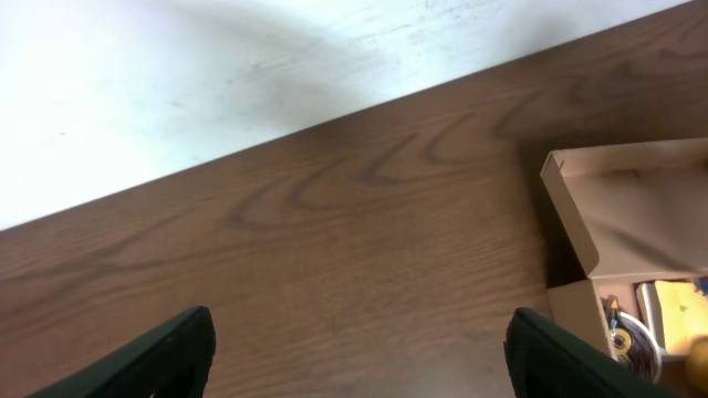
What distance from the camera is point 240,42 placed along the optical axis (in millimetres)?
365

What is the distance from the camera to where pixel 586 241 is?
14.14 inches

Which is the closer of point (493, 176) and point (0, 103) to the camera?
point (0, 103)

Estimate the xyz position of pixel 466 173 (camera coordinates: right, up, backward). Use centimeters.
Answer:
(15.4, 3.7, -50.6)

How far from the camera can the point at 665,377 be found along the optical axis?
40.7 cm

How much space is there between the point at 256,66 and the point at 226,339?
0.334 metres

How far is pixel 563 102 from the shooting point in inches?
21.04

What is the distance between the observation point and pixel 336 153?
528mm

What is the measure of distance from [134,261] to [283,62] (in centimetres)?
33.9

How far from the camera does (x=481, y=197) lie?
0.493 m

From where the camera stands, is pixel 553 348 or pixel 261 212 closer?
pixel 553 348

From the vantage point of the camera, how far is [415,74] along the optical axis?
51.6 cm

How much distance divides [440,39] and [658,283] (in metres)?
0.397

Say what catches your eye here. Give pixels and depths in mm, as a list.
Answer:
- box [620,210]: 417 mm

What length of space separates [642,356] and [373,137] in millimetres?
423

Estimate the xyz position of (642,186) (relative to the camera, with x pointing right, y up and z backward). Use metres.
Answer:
(0.354, 0.017, -0.441)

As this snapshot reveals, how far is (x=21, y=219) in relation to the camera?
0.504 meters

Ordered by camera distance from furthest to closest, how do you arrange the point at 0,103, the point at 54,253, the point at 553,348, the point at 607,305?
the point at 54,253 → the point at 607,305 → the point at 0,103 → the point at 553,348
